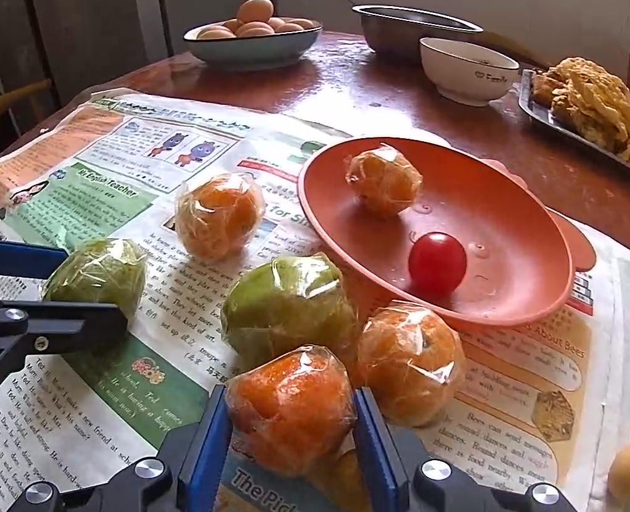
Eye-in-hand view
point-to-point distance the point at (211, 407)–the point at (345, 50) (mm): 568
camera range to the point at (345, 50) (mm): 528
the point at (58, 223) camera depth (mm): 219
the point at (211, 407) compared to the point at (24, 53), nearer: point at (211, 407)
